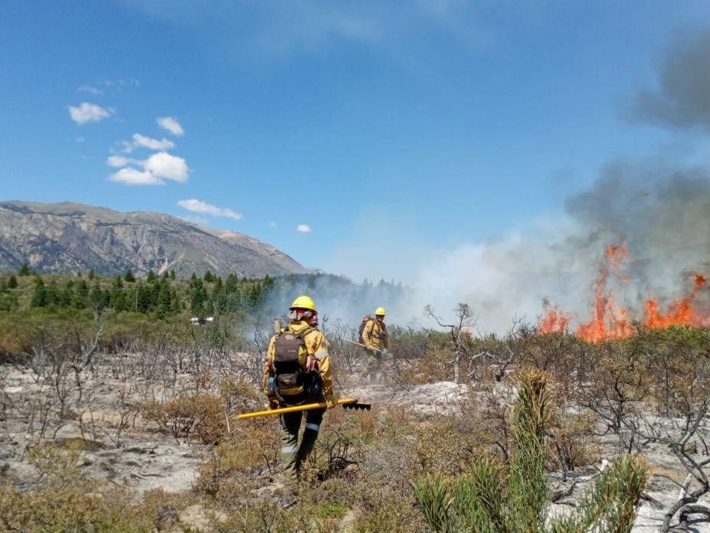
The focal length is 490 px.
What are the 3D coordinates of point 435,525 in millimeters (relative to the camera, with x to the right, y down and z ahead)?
(338, 1082, 2054)

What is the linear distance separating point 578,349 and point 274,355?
11374 mm

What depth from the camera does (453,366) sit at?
41.2ft

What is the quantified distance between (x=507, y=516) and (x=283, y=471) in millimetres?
3817

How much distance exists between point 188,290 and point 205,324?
26.7 meters

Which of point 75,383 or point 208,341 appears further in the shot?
point 208,341

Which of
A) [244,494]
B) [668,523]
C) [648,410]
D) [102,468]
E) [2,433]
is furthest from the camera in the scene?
[648,410]

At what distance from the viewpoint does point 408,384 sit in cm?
1179

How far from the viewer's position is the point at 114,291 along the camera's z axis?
1387 inches

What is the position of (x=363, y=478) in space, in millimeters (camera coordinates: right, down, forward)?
(88, 2246, 5233)

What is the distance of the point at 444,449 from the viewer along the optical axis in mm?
4777

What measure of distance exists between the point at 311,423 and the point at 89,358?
8654mm

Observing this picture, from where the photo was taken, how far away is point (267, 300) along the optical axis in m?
36.1

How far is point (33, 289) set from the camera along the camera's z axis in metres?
41.1

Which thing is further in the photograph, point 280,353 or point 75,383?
point 75,383

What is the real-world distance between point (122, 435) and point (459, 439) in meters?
4.93

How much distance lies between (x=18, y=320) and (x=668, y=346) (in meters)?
21.2

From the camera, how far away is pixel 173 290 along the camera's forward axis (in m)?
42.3

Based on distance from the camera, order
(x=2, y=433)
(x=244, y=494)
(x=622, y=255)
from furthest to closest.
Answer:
1. (x=622, y=255)
2. (x=2, y=433)
3. (x=244, y=494)

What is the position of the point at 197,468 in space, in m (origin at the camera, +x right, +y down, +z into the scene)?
(-1.86, 2.39, 5.89)

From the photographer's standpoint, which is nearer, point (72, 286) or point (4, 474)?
point (4, 474)

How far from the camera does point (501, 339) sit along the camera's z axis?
1675 cm

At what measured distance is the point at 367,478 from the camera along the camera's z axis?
5107mm
